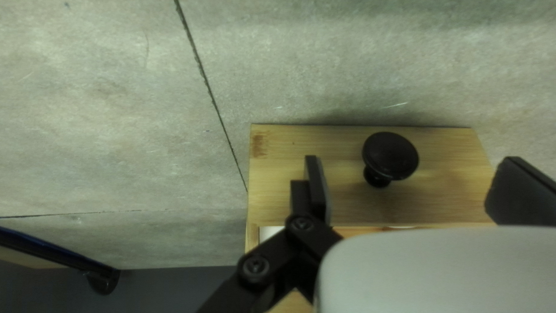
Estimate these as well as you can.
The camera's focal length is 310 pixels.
Roughly how far is point (x=387, y=241) from the knob at (x=391, y=155) in the actual scene?
Answer:
Straight line: 97 millimetres.
need distance point (x=257, y=95) to point (x=482, y=163)
Answer:
Looks like 148 millimetres.
i need the depth for point (x=533, y=286)
Answer:
It's 66 millimetres away.
depth of point (x=530, y=108) relative to point (x=387, y=241), how much more
Answer:
I'd say 120 millimetres.
distance camera point (x=490, y=243)
Answer:
Its depth is about 77 millimetres.
Estimate how far point (x=530, y=108) lies from point (x=490, y=243) in the physical scene.
Answer:
Around 172 millimetres.
